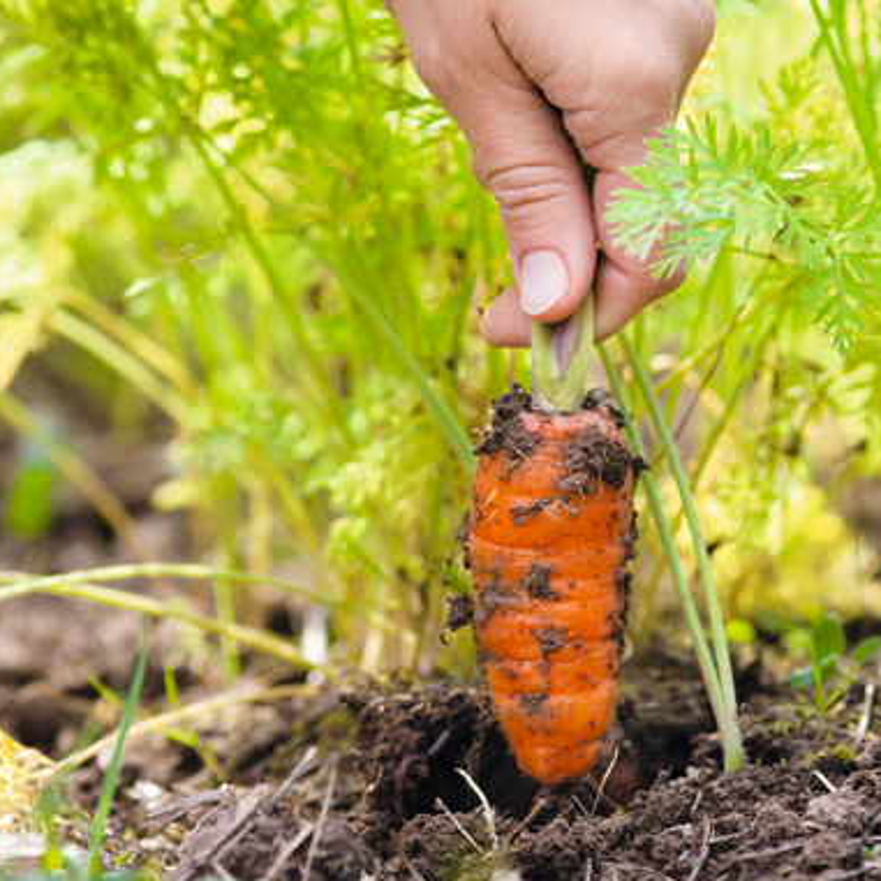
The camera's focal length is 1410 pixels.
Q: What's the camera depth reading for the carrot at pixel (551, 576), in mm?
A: 390
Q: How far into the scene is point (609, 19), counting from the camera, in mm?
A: 346
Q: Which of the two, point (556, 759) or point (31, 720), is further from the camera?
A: point (31, 720)
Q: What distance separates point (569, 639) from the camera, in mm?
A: 393
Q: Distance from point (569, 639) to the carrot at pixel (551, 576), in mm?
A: 19
